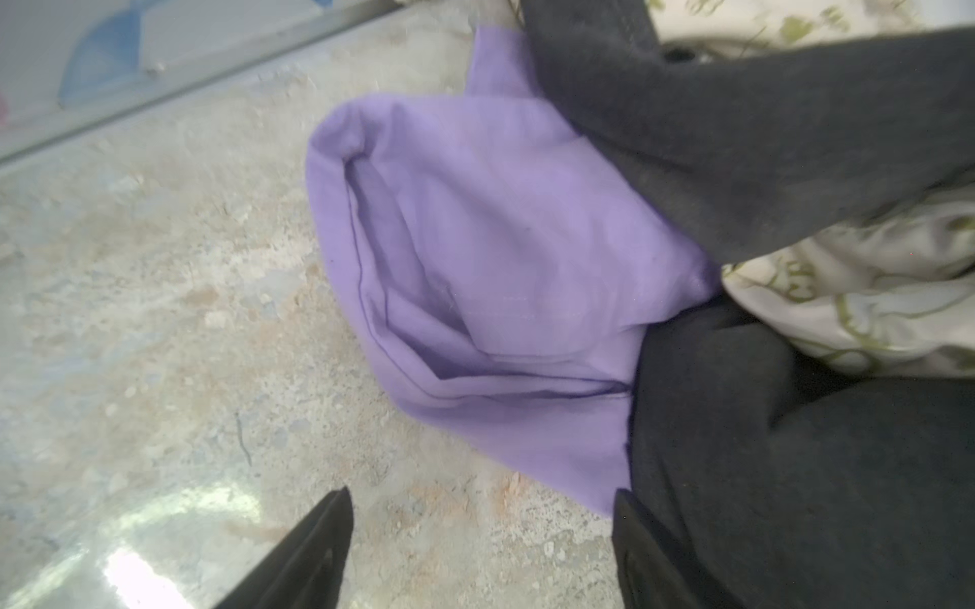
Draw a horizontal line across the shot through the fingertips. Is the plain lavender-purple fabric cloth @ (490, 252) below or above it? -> above
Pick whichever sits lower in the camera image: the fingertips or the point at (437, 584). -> the point at (437, 584)
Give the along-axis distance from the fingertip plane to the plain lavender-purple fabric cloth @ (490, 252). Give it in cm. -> 7.0
